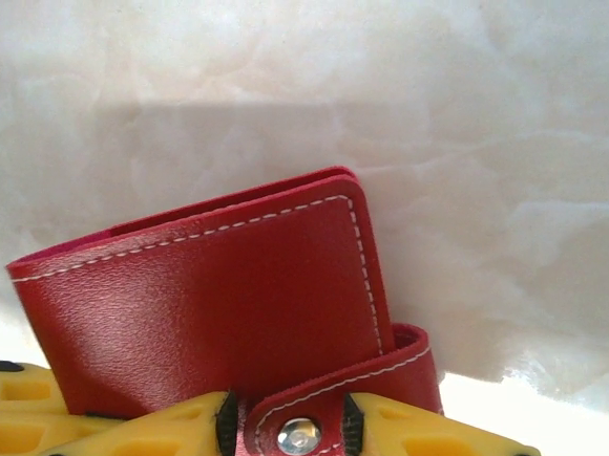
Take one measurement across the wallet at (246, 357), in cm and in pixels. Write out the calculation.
Physical size ≈ 7.2 cm
Opposite edges: (77, 413), (387, 312)
Apparent size = sqrt((387 - 77)^2 + (413 - 312)^2) = 326 px
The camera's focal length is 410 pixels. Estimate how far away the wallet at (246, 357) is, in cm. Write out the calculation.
Depth = focal length * physical size / apparent size = 410 * 7.2 / 326 = 9.1 cm
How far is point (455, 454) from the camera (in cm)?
7.0
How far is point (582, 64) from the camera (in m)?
0.075
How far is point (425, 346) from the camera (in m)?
0.090
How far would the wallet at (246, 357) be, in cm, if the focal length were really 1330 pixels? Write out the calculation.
Depth = focal length * physical size / apparent size = 1330 * 7.2 / 326 = 29.4 cm
